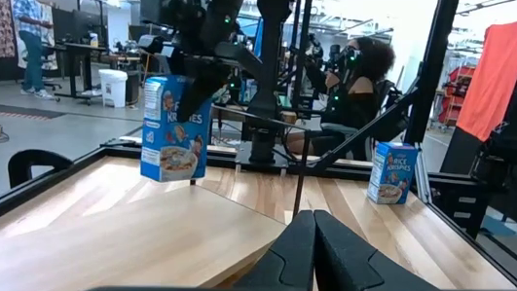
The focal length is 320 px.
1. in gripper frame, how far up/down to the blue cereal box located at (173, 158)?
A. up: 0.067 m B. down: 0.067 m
B
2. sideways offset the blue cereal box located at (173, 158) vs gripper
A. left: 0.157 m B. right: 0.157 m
A
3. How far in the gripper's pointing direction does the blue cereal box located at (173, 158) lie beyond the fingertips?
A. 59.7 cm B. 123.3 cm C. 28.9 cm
C
